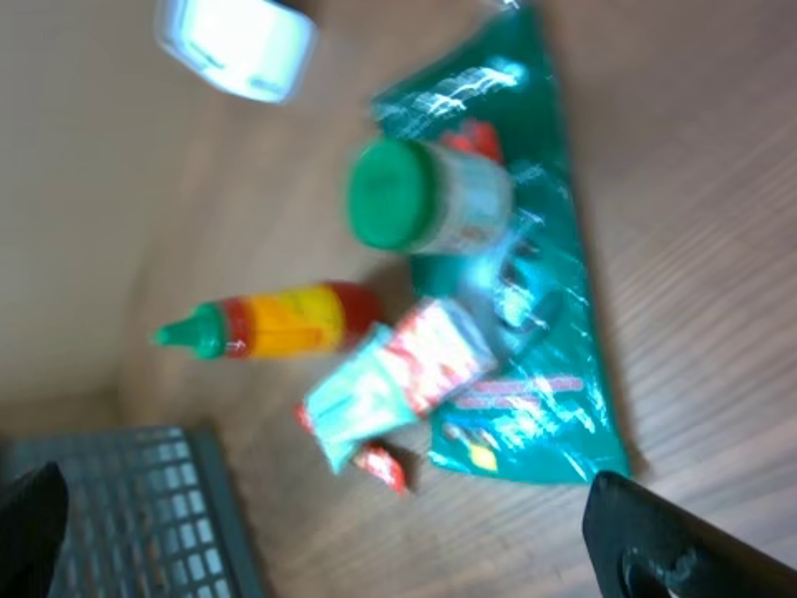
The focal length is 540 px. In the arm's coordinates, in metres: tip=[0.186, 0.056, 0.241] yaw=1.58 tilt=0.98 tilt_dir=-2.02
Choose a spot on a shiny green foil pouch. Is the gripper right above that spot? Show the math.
Shiny green foil pouch: at (572, 333)
Where the gripper would land: (765, 358)
Error right in the picture ≈ -0.085 m
Error up in the picture ≈ 0.005 m
Picture right, in the arm's axes = (cos(yaw), sin(yaw)) = (cos(1.58), sin(1.58)) = (-0.009, 1.000)
Picture up, in the arm's axes = (-sin(yaw), cos(yaw)) = (-1.000, -0.009)
Move = error right · picture right + error up · picture up = -0.085 · (-0.009, 1.000) + 0.005 · (-1.000, -0.009) = (-0.004, -0.085) m
Target = tip + move = (0.186, 0.056) + (-0.004, -0.085) = (0.182, -0.029) m
Length of the move = √((-0.004)² + (-0.085)²) = 0.085 m
Lined up (within 0.02 m)? 0.085 ≥ 0.02, so no
